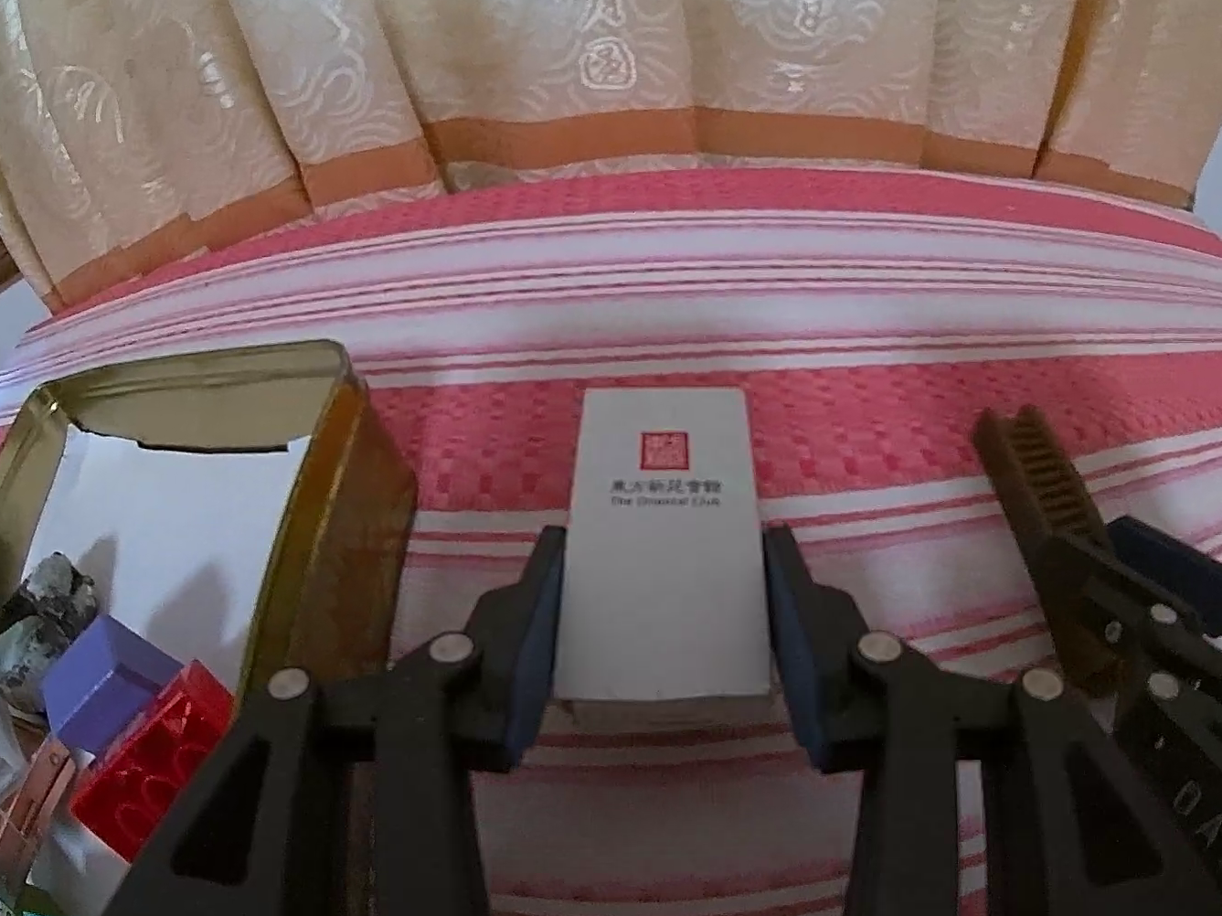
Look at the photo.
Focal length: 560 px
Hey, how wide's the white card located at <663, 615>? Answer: 4.0 centimeters, roughly.
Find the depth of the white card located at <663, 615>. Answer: 10.0 centimeters, roughly.
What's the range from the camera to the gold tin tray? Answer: The depth is 9.7 centimeters.
